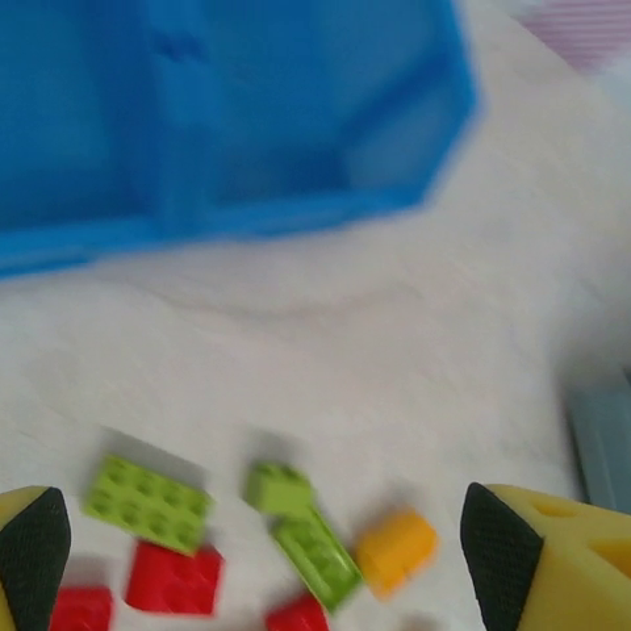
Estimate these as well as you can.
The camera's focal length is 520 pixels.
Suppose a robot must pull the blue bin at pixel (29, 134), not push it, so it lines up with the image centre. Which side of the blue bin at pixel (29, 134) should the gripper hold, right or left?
right
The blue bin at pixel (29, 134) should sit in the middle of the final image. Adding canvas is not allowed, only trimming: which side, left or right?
right
